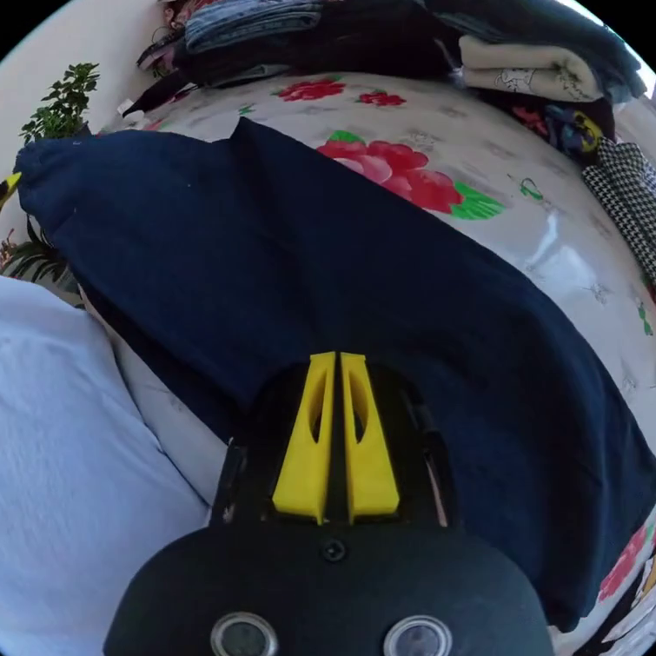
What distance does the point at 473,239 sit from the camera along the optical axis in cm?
20.3

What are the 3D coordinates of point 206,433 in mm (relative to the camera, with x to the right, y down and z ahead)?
(-100, 83, 171)

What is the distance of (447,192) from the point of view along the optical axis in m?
0.225

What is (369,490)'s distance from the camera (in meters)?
0.056

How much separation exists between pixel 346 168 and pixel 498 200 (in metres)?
0.174

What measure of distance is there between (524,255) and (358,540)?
270 mm

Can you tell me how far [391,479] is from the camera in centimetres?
5.9

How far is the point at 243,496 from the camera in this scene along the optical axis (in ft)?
0.178

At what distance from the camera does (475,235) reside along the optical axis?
20.4cm

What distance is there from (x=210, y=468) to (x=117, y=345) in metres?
0.174

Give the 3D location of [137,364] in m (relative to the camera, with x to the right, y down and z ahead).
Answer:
(-0.190, 0.030, 0.199)

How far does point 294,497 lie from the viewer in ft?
0.180

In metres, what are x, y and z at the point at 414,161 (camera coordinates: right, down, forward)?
(0.101, -0.201, 0.247)

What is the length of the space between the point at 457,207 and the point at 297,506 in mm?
276

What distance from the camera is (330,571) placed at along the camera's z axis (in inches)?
1.33

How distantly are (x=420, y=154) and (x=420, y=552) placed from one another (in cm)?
35.5

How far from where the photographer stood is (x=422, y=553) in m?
0.035
